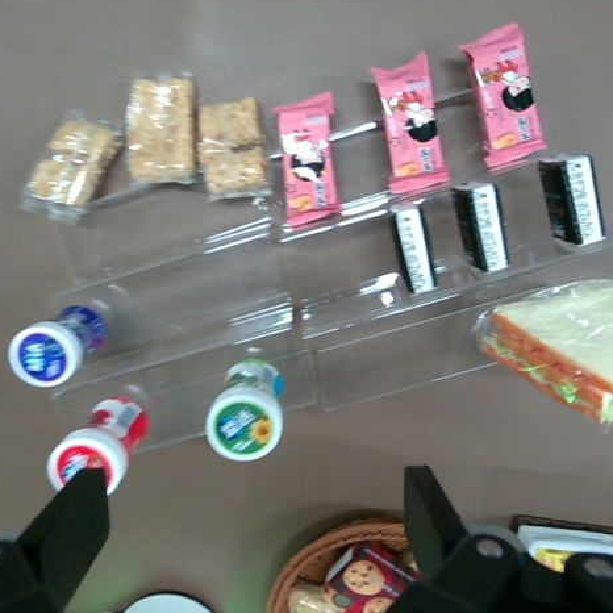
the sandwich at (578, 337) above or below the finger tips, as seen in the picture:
Above
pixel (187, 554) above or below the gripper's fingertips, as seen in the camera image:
Below
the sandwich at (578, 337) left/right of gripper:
Right
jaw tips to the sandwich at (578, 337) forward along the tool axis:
21.9 cm
